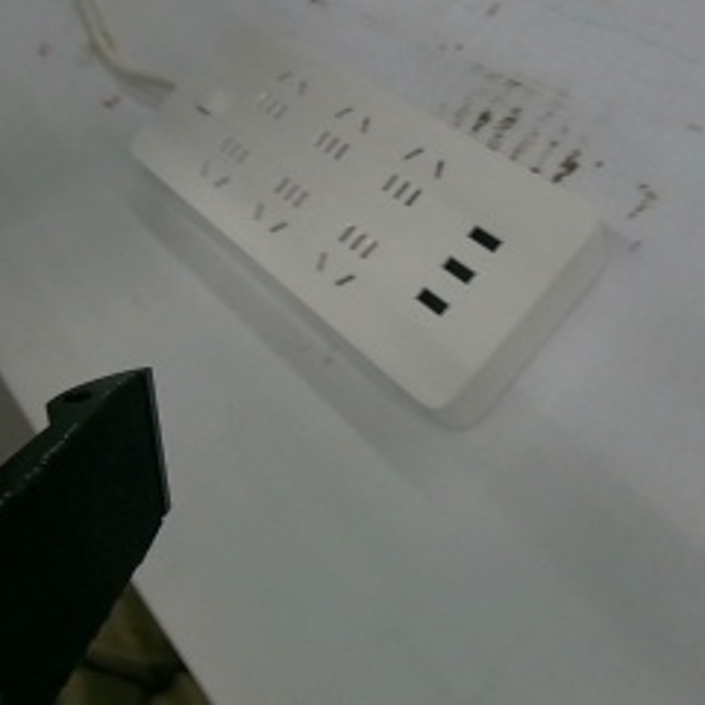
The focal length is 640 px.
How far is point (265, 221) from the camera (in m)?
0.257
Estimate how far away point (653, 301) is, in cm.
21.8
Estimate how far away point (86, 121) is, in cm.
37.3
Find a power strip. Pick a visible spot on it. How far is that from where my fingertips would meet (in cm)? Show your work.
Where the fingertips would meet: at (443, 388), depth ≈ 11.2 cm
Power strip: at (433, 251), depth ≈ 22.4 cm
Forward = object depth − fingertip depth = 22.4 − 11.2 = 11.2 cm
Right of the fingertips ≈ 0.5 cm
Down from the fingertips ≈ -4.2 cm
Straight-line distance = √(forward² + right² + down²) = √(11.2² + 0.5² + (-4.2)²) = 12.0 cm
